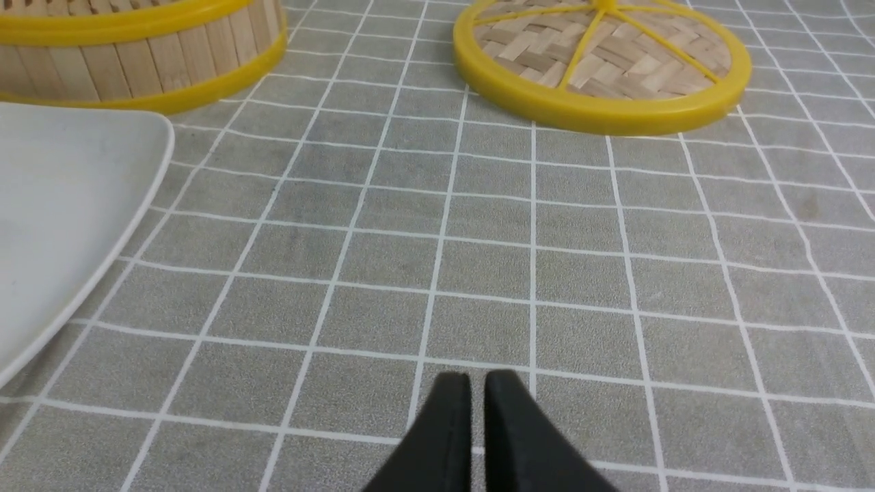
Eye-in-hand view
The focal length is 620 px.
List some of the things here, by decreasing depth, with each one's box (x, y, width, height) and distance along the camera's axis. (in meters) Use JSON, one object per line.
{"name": "yellow woven basket lid", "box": [454, 0, 297, 134], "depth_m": 0.426}
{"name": "yellow woven basket", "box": [0, 0, 287, 114], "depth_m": 0.378}
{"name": "white plate", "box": [0, 103, 174, 283], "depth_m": 0.334}

